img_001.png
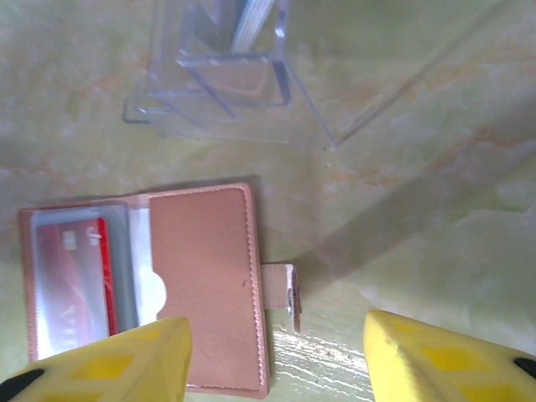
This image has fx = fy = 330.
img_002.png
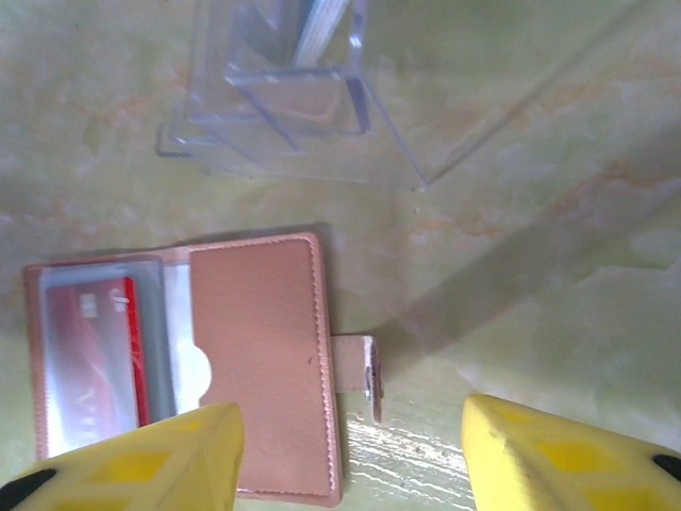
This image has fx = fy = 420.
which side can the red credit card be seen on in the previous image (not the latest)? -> left
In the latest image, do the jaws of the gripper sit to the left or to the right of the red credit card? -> right
